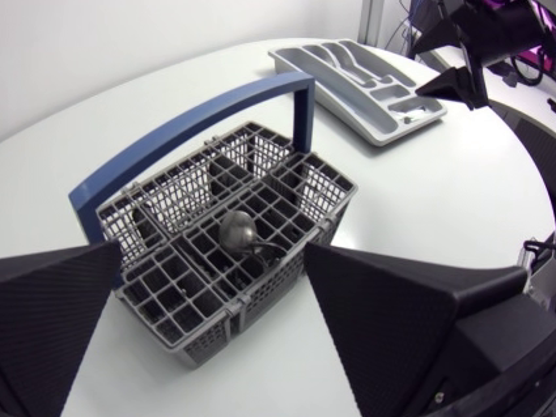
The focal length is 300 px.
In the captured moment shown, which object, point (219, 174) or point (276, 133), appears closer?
point (219, 174)

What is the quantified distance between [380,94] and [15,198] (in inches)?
29.36

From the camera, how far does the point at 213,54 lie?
73.1 centimetres

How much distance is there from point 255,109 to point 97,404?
1.794ft

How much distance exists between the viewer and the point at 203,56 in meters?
0.712

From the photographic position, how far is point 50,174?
0.401 metres

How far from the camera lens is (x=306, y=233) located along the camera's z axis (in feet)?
0.782

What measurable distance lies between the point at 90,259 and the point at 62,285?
0.055 ft

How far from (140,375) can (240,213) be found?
207 millimetres

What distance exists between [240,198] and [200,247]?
0.182 feet

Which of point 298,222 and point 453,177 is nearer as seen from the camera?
point 298,222

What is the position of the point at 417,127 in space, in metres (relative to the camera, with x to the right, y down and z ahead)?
(0.286, -0.149, 0.531)

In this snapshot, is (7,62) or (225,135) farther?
(7,62)

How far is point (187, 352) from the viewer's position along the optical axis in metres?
0.201

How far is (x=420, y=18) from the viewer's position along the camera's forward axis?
1.058 meters

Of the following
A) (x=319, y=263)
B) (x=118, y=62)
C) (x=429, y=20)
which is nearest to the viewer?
(x=319, y=263)

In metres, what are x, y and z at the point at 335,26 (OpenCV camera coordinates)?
(0.282, -0.748, 1.075)

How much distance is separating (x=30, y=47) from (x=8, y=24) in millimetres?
81

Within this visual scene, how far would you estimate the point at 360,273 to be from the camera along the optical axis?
82 millimetres

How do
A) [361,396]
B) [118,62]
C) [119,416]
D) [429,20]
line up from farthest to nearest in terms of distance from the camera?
1. [429,20]
2. [118,62]
3. [119,416]
4. [361,396]

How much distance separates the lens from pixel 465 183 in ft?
1.569

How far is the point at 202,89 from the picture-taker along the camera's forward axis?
0.599 meters

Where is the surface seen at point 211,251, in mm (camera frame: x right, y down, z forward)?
(-49, 33, 219)
